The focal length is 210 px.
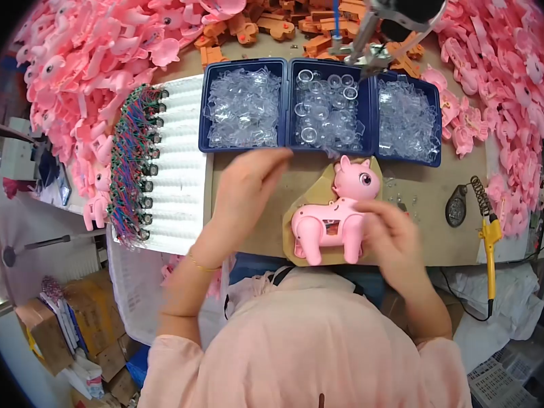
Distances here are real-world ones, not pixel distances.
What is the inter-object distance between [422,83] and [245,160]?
0.354 m

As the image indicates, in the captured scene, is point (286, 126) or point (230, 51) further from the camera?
point (230, 51)

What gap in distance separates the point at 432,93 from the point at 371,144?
0.188 meters

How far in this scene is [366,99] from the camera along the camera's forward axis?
0.967ft

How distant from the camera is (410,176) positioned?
0.349m

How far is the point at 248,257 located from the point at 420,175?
1.386 feet

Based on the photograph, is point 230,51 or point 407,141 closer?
point 407,141

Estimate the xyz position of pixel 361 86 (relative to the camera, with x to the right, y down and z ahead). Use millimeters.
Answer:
(153, -208, 299)

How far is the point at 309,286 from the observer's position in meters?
0.360

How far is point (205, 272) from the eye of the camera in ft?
0.849

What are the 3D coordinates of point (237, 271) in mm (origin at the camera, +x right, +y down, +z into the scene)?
(-83, 157, 472)

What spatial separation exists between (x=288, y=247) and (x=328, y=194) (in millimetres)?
104

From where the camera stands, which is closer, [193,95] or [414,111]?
[414,111]

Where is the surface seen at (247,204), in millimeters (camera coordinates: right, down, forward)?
(-27, 0, 231)

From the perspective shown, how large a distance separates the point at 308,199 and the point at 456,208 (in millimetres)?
352

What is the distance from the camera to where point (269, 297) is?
310mm

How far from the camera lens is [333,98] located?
32.1 centimetres

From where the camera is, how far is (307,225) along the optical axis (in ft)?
0.935

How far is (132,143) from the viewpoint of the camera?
34.3 cm

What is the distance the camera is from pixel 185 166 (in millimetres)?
379

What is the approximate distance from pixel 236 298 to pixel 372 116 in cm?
46.1
